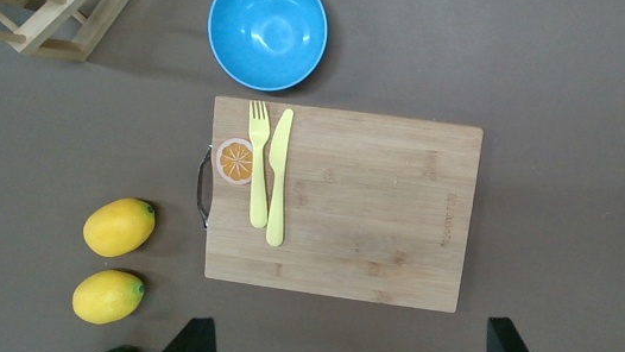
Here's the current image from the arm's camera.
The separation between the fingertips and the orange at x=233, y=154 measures 447 mm.
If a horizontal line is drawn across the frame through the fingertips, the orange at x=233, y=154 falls above it.
